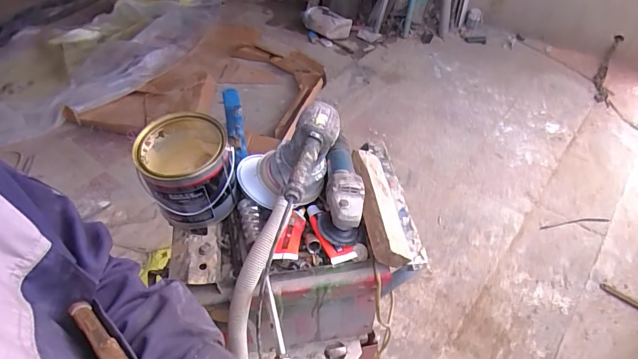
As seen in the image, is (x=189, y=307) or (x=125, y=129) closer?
(x=189, y=307)

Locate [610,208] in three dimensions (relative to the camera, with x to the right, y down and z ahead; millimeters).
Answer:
(1417, 140, 1950)

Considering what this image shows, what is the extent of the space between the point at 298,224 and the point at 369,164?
7.85 inches

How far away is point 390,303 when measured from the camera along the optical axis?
1620 mm

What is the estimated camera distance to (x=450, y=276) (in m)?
1.693

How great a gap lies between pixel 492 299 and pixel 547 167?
2.907 feet

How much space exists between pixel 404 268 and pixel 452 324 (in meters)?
0.977

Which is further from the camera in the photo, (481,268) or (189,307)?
(481,268)

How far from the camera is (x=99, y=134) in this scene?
253.4 centimetres

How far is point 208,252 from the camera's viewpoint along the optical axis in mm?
737

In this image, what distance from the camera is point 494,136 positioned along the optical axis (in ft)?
7.593

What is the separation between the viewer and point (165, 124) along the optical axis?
2.431 feet

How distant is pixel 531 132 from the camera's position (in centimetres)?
228.5

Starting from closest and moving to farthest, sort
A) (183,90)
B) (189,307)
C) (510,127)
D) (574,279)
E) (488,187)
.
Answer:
(189,307) < (574,279) < (488,187) < (510,127) < (183,90)

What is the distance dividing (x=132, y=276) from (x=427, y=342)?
137.5cm

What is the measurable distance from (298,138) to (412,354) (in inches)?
45.05

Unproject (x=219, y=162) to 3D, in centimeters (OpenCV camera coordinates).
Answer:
(-17.0, -3.0, 68.9)

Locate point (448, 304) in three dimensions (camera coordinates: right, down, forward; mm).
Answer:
(526, 506, 1622)

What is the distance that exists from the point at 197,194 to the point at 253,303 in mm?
243

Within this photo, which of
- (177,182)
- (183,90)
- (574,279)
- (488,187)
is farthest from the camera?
(183,90)

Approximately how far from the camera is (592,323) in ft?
5.183

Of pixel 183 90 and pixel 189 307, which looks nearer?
pixel 189 307

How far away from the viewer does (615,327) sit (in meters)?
1.577
